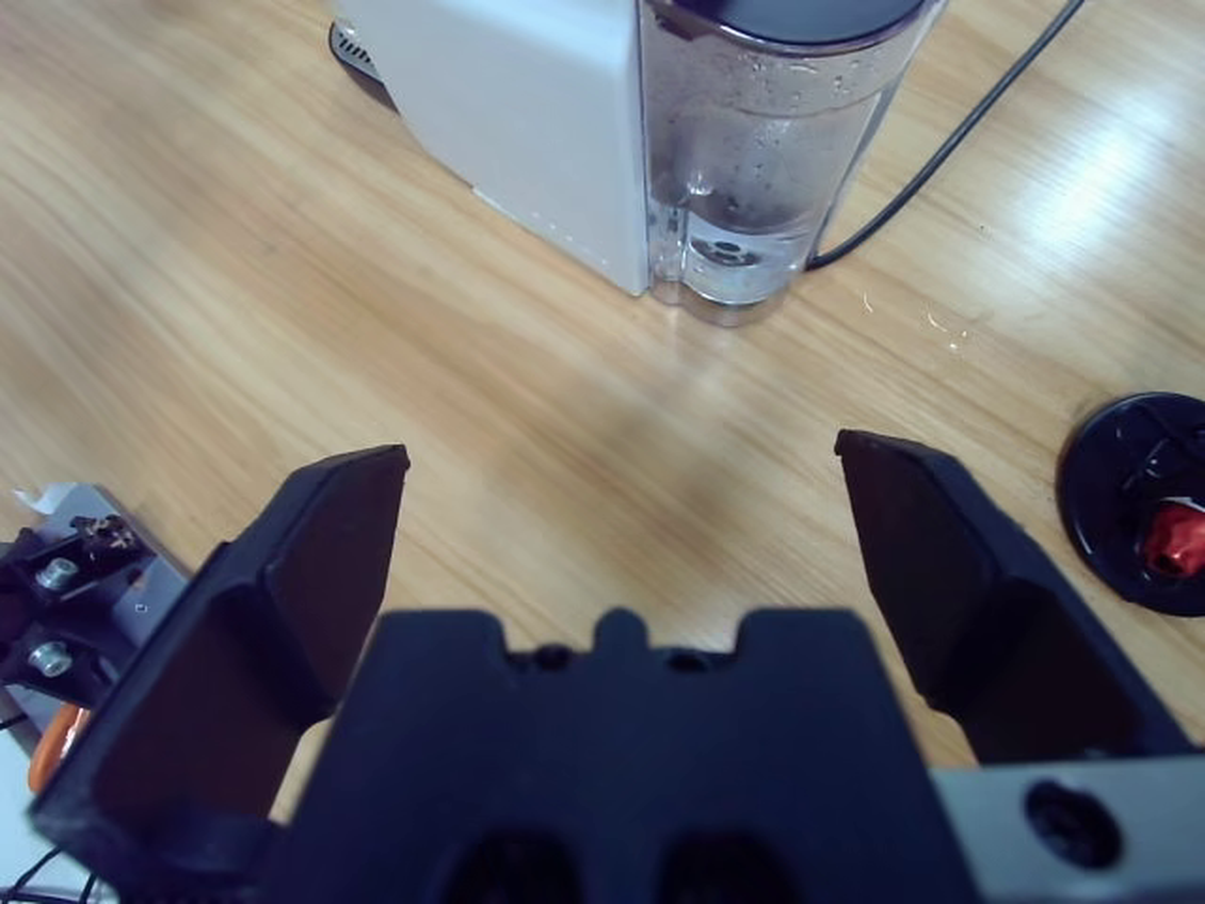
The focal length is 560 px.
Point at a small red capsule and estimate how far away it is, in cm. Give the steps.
Position in the image: (1179, 537)
Opposite edges: (1172, 505), (1172, 575)
Size in pixels = 575 - 505 = 70 px
Actual size ≈ 3.0 cm
Distance = focal length * actual size / size in pixels = 560 * 3.0 / 70 = 24.0 cm
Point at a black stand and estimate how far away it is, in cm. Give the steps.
Position in the image: (1123, 490)
Opposite edges: (1131, 398), (1131, 601)
Size in pixels = 601 - 398 = 203 px
Actual size ≈ 10.0 cm
Distance = focal length * actual size / size in pixels = 560 * 10.0 / 203 = 27.6 cm
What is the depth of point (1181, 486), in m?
0.261
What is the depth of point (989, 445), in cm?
28.5
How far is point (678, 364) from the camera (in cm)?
30.7
